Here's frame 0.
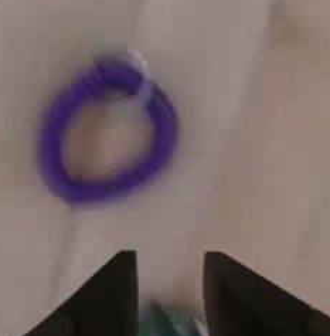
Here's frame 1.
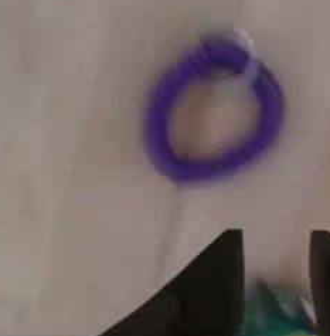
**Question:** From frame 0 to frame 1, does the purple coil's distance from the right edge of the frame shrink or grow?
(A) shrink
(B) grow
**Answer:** (A) shrink

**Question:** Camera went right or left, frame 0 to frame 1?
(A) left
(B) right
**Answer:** (A) left

